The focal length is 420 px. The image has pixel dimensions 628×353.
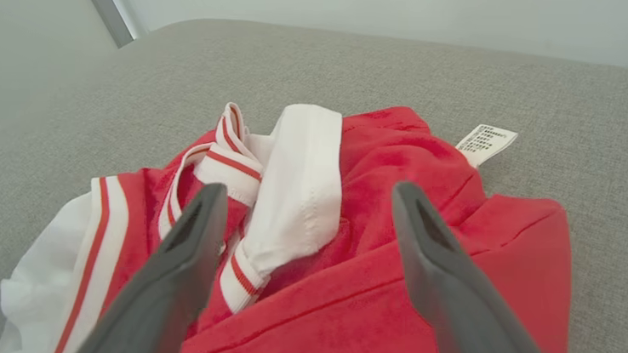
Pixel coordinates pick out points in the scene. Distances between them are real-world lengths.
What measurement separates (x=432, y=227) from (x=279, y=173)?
10.7 cm

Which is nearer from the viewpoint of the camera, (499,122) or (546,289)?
(546,289)

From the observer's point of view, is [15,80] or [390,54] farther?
[15,80]

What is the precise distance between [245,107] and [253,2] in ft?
1.445

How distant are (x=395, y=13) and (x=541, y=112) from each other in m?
0.337

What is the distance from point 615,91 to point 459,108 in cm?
10.9

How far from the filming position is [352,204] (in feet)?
0.612

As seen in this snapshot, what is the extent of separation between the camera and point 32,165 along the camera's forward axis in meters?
0.359

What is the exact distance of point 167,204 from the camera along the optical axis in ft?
0.668

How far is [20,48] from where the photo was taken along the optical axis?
838 millimetres

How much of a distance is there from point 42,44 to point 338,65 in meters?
0.798

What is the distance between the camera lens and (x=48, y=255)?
0.679 feet

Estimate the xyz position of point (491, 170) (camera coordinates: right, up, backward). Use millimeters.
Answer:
(100, 3, -235)

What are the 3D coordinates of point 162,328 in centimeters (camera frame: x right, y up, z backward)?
(-2.5, -2.5, -7.1)

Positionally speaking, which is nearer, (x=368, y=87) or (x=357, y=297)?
(x=357, y=297)

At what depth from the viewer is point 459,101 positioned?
28.8 cm

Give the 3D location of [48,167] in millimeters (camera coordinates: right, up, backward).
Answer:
(-220, 8, -348)

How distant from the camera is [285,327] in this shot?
14.9 cm

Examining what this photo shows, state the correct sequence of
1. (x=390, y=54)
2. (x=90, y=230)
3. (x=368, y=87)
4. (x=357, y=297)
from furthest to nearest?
(x=390, y=54), (x=368, y=87), (x=90, y=230), (x=357, y=297)

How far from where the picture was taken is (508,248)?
0.520 feet

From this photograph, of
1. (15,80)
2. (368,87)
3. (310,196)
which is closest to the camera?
(310,196)

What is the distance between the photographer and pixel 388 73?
1.106 ft

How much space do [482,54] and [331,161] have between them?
24.3cm
